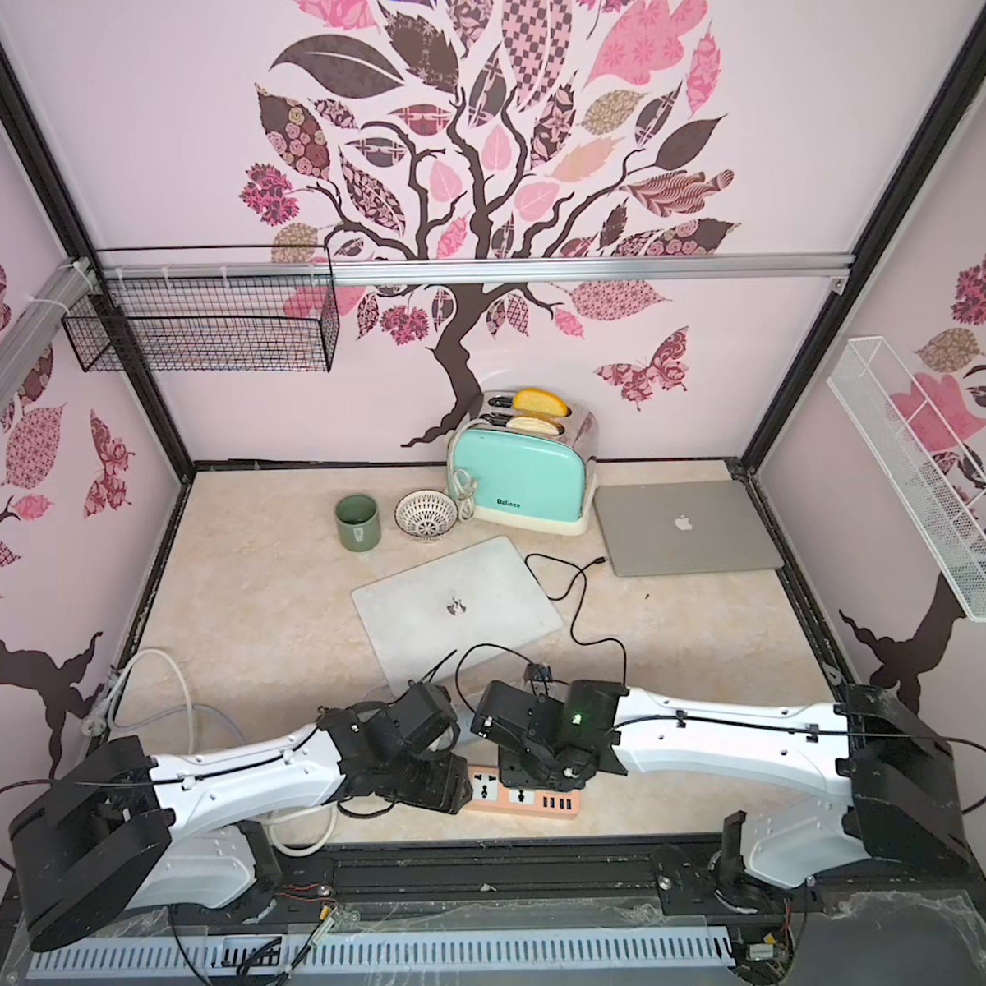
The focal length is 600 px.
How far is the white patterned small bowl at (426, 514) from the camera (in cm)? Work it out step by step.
True size ≈ 11.6 cm
Opposite edges: (394, 514), (457, 514)
Apparent size = 457 - 394 = 63 px
Depth = focal length · true size / apparent size = 600 · 11.6 / 63 = 110.5 cm
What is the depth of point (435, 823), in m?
0.806
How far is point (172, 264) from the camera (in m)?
0.941
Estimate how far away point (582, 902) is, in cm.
73.9
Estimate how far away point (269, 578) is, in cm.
106.6
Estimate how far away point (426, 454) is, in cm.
124.7
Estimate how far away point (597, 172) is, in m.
0.853
